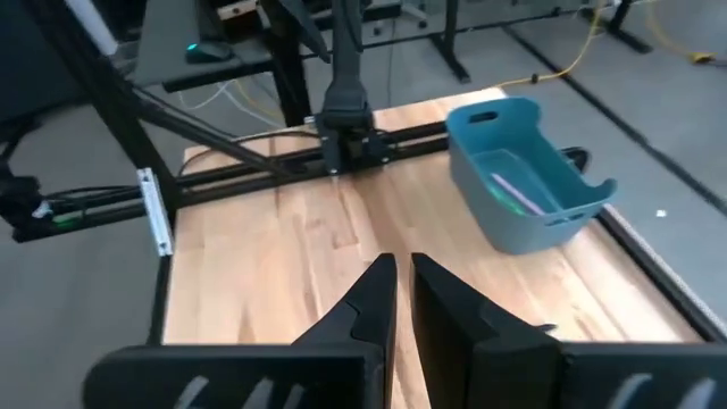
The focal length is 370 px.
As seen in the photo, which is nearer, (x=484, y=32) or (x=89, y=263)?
(x=89, y=263)

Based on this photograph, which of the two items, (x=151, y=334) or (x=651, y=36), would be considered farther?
(x=651, y=36)

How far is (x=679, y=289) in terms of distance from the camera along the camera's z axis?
535 mm

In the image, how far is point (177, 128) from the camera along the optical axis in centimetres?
59.7

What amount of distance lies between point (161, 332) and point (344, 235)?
0.32m

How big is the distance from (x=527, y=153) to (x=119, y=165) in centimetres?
227.3

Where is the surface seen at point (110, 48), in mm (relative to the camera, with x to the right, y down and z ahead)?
(-2054, -1245, 2888)

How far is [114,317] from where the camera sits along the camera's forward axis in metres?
1.51

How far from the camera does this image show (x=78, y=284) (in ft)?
5.32

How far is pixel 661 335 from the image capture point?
50.3 cm

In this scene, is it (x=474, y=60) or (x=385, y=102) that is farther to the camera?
(x=474, y=60)

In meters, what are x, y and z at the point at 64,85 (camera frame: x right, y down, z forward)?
(-2.120, -0.829, 2.526)

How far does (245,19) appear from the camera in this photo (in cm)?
104.4

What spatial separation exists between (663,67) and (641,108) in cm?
62.7

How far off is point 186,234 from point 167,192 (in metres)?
0.09

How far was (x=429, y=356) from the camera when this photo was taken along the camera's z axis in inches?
3.23

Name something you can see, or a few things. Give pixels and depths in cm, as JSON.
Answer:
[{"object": "pen", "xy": [517, 193], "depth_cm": 68.7}]

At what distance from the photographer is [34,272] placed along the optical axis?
1681 millimetres
